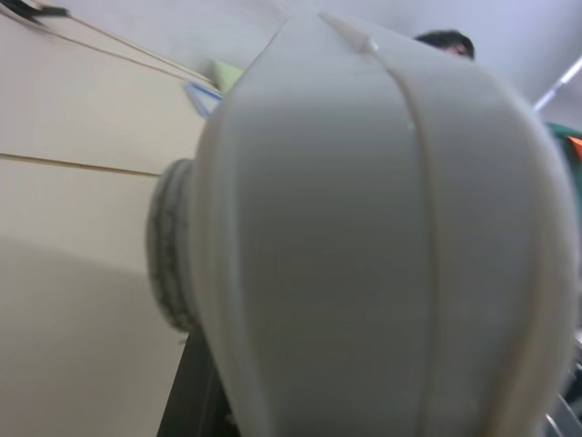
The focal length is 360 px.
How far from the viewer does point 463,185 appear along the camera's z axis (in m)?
0.07

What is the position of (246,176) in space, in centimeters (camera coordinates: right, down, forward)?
(-0.8, -0.8, 6.7)

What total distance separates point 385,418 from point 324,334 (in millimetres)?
20

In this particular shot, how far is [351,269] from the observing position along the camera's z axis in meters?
0.06

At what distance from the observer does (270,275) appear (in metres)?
0.06

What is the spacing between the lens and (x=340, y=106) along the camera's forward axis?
2.91 inches

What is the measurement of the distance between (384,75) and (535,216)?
0.146 feet

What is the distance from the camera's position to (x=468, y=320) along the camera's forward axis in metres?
0.06

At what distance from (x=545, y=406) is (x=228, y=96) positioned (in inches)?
3.53

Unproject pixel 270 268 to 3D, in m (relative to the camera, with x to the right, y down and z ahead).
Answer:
(-0.004, 0.009, 0.063)

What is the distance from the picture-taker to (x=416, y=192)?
0.214 feet

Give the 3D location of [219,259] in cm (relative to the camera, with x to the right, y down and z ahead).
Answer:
(-1.3, 0.7, 6.4)

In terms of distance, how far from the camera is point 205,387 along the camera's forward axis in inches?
2.66

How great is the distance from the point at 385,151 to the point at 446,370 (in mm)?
41

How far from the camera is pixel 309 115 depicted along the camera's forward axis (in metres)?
0.07

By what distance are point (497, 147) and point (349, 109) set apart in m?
0.03

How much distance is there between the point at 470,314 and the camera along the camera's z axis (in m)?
0.06

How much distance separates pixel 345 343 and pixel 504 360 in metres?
0.03
